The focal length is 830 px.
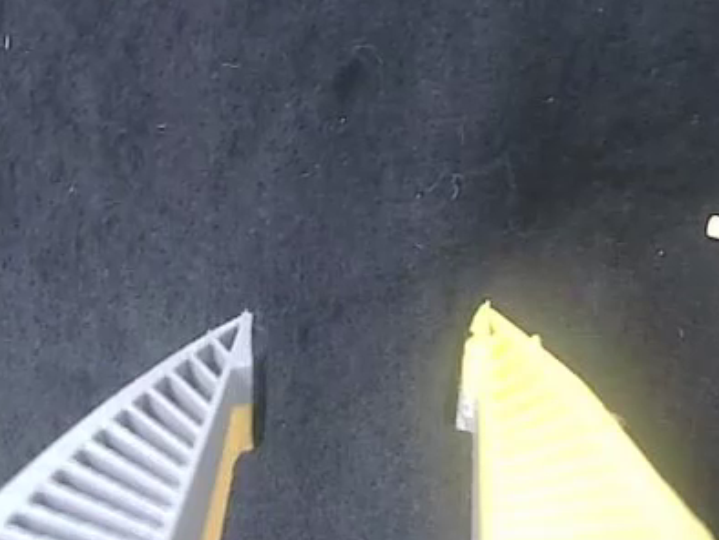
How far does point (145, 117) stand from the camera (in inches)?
7.26

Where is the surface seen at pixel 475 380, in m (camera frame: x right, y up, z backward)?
(0.017, -0.016, -0.120)

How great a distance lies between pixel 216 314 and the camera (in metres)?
0.19

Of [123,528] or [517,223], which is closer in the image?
[123,528]

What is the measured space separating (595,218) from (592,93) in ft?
0.09

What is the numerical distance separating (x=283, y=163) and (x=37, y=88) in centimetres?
5.9

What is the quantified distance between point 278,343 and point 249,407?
0.232 ft

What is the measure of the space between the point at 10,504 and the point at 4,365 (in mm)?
121

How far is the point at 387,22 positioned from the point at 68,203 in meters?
0.08

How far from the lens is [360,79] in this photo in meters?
0.18

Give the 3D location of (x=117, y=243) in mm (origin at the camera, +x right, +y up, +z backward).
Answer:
(-56, 6, -191)

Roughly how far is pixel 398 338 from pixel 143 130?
7.4cm

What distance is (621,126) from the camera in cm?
17.2

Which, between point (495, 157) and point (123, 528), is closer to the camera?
point (123, 528)

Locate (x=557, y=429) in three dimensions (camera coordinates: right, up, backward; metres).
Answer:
(0.025, -0.020, -0.106)

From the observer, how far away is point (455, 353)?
0.18 m

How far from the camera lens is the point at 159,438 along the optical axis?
0.335 ft

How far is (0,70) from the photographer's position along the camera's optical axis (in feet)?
0.61

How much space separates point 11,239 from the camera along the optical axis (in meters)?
0.19

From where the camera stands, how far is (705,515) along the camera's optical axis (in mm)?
185
